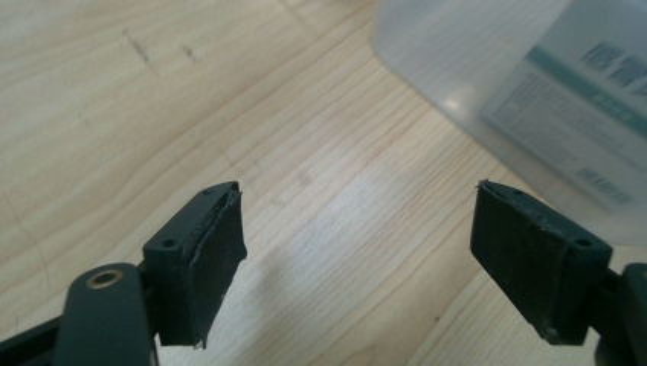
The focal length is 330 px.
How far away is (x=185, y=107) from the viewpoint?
0.549ft

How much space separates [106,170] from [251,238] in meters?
0.077

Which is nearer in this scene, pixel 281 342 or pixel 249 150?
pixel 281 342

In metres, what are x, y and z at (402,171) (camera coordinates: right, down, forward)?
(0.038, -0.005, 0.156)

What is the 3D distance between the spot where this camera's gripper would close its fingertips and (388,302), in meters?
0.049

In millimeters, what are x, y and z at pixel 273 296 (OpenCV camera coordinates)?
(-19, 46, 132)

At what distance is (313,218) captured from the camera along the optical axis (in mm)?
145

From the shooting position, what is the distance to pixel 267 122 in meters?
0.165

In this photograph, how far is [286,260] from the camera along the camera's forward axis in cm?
13.8

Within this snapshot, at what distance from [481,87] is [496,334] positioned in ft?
0.332

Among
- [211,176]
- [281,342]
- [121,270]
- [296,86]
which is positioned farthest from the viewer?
[296,86]

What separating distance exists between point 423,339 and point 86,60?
8.51 inches

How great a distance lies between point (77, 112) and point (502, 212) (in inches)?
7.57

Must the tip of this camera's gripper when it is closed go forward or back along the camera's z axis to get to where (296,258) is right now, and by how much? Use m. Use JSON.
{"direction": "forward", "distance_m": 0.026}

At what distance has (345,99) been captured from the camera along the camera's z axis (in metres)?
0.171

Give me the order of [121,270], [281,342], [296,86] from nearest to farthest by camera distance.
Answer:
1. [121,270]
2. [281,342]
3. [296,86]

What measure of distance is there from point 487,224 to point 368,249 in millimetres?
58

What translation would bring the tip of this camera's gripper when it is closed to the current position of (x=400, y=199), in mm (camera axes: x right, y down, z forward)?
(25, 1, 38)

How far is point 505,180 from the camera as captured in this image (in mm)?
155

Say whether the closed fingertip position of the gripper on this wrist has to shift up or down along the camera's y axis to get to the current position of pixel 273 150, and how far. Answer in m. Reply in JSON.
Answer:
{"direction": "up", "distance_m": 0.022}

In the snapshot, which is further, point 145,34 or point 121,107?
point 145,34

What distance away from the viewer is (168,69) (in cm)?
17.7

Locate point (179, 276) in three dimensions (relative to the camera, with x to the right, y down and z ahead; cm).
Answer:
(-2.8, 1.9, 6.4)

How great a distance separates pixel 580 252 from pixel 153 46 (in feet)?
0.682

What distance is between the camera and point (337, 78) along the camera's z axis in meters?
0.177

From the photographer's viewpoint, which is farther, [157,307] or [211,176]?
[211,176]

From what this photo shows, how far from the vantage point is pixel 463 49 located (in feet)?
0.445
